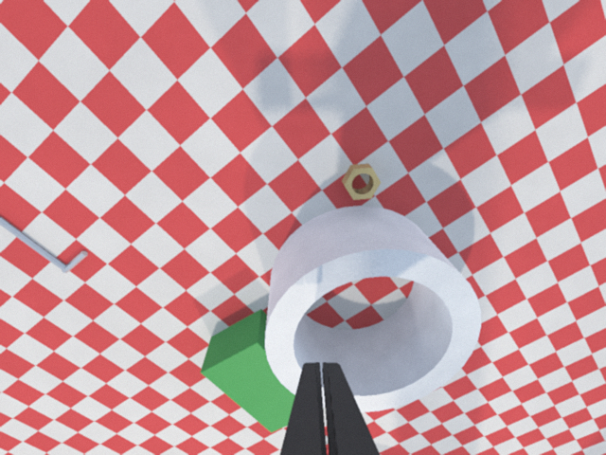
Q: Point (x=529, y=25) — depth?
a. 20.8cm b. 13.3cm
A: b.
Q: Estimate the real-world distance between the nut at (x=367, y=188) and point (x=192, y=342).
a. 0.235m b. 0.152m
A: b.
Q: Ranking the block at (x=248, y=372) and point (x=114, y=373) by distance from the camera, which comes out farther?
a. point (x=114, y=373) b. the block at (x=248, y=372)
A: a.
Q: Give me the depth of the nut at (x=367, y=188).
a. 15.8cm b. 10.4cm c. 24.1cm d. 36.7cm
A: a.
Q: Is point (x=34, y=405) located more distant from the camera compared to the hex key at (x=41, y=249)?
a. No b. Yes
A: b.
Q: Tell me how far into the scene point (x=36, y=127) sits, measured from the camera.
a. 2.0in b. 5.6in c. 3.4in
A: b.
